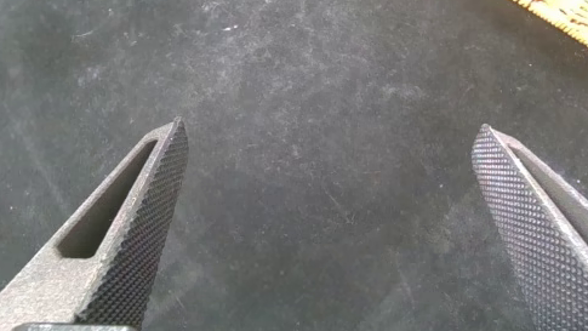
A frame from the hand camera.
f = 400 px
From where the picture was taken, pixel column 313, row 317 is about 22 cm away.
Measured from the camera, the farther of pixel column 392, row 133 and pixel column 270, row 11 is pixel column 270, row 11.
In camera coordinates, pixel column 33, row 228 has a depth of 27 cm.
